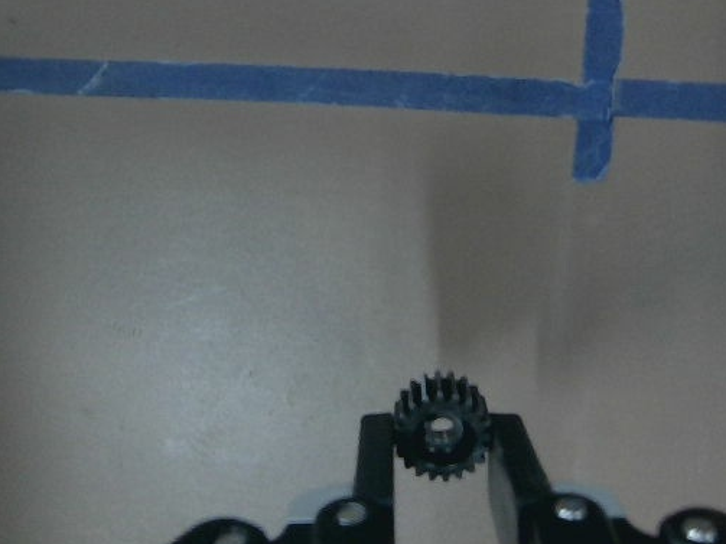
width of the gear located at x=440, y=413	2.1 cm.
